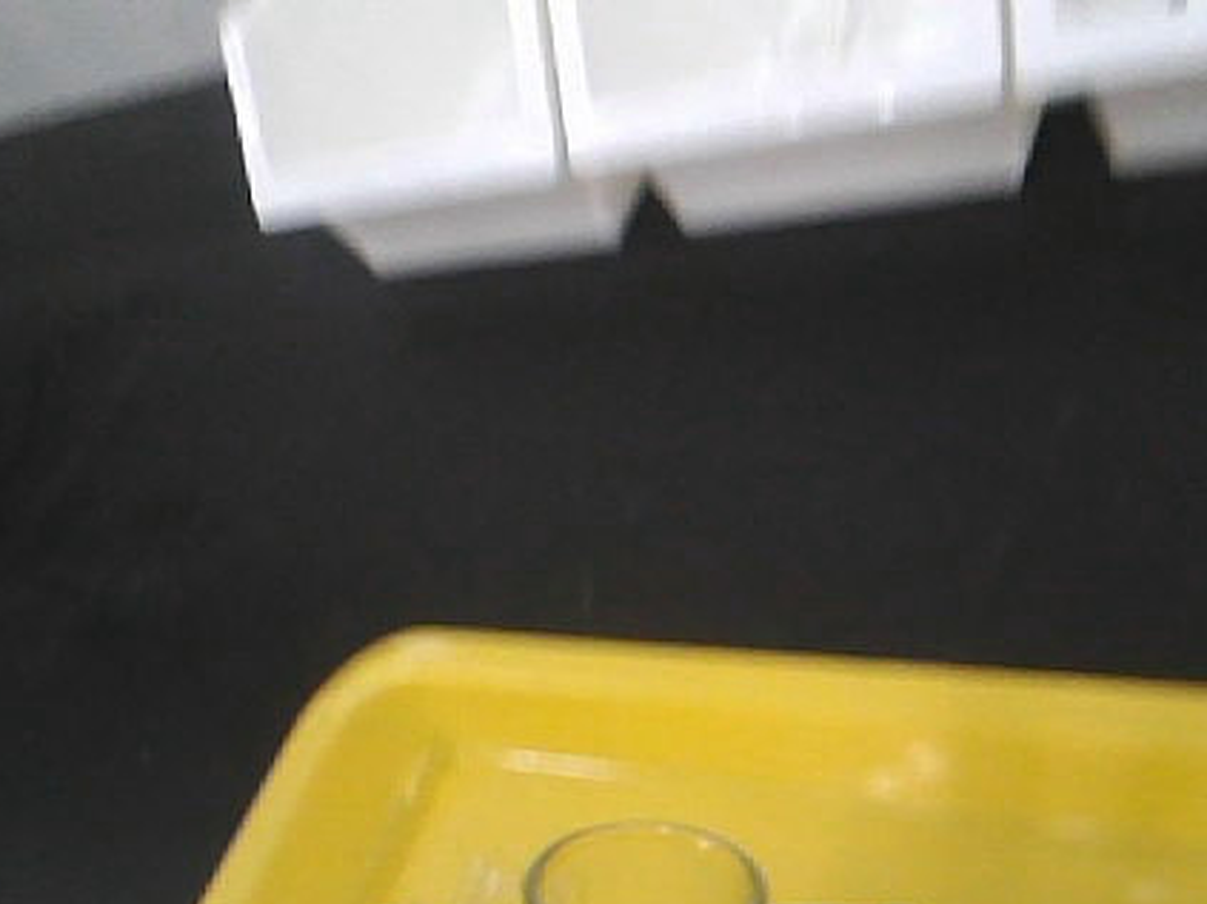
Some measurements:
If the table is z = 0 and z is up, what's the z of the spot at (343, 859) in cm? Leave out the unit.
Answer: 1.5
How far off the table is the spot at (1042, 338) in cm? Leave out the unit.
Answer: 0.0
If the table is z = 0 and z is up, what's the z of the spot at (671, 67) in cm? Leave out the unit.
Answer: 6.0
